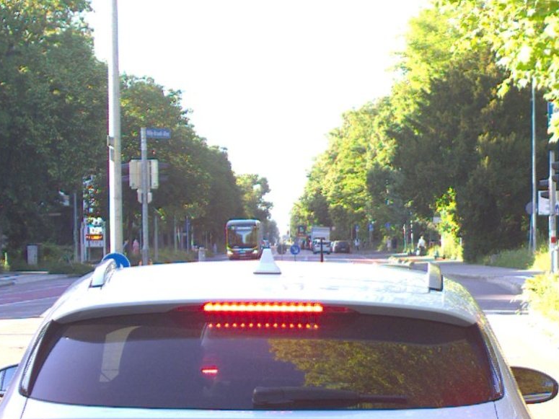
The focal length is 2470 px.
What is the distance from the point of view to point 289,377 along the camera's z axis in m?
6.17

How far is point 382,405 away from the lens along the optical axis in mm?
6176

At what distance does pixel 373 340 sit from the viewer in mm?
6479

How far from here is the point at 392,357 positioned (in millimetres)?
6459

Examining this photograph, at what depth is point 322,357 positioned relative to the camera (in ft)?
21.1

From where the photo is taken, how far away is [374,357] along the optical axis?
6.44 meters

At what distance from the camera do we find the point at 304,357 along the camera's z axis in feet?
21.1

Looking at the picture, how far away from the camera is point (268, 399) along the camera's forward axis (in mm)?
6224
